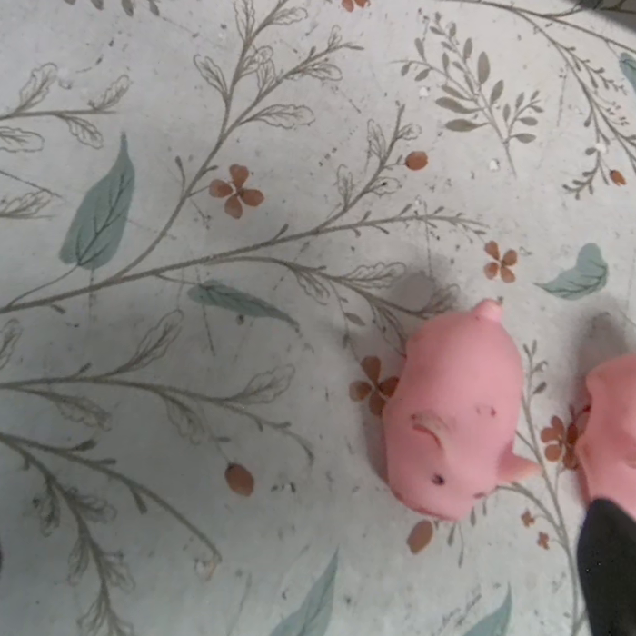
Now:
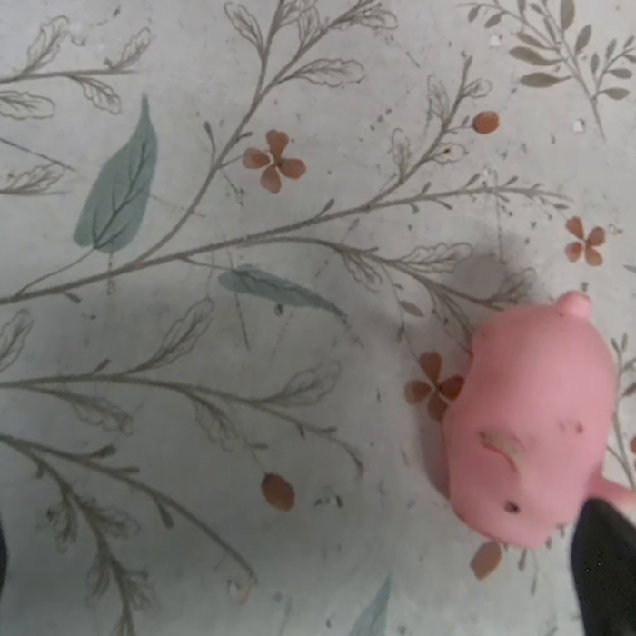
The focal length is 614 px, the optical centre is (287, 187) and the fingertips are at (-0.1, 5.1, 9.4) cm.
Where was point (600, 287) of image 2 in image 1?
[513, 301]
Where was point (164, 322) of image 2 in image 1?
[140, 330]
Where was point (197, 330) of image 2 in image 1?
[169, 337]
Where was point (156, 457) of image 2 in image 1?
[132, 450]
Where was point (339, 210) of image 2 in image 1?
[292, 233]
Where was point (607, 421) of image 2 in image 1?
[517, 408]
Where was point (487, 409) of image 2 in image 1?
[418, 397]
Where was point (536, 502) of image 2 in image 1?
[458, 474]
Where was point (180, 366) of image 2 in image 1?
[153, 369]
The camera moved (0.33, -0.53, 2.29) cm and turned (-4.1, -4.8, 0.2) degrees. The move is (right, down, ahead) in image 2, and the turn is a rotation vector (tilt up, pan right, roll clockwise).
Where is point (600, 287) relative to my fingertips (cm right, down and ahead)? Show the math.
In image 1: (513, 301)
Lens distortion: small
With the camera's turn undone = (513, 301) rotated by (4.1, 4.8, -0.2) degrees = (571, 258)
Disparity in x = 571 − 600 = -29 px
Pixels from centre = 571 − 287 = 284 px
Depth = (focal length × move right − pixels from centre × move ahead) ÷ disparity = (614 × 0.33 − 284 × 2.29) ÷ (-29) = (202.62 − 650.36) ÷ (-29) = -447.74 ÷ (-29) = 15.4 cm
Right of the camera ≈ 7.9 cm
Down from the camera ≈ 2.3 cm
From the fingertips = (right, down, depth) − fingertips = (7.9, 2.3, 15.4) − (-0.1, 5.1, 9.4) = (8.0, -2.8, 6.0) cm
Between the fingers? no
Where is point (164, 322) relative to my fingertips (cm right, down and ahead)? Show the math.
In image 1: (140, 330)
Lens distortion: small
With the camera's turn undone = (140, 330) rotated by (4.1, 4.8, -0.2) degrees = (195, 283)
Disparity in y = 283 − 322 = -39 px
Pixels from centre = 283 − 187 = 96 px
Depth = (focal length × move down − pixels from centre × move ahead) ÷ disparity = (614 × (-0.53) − 96 × 2.29) ÷ (-39) = (-325.42 − 219.84) ÷ (-39) = -545.26 ÷ (-39) = 14.0 cm
Right of the camera ≈ -2.8 cm
Down from the camera ≈ 2.9 cm
From the fingertips = (right, down, depth) − fingertips = (-2.8, 2.9, 14.0) − (-0.1, 5.1, 9.4) = (-2.7, -2.2, 4.6) cm
Between the fingers? no
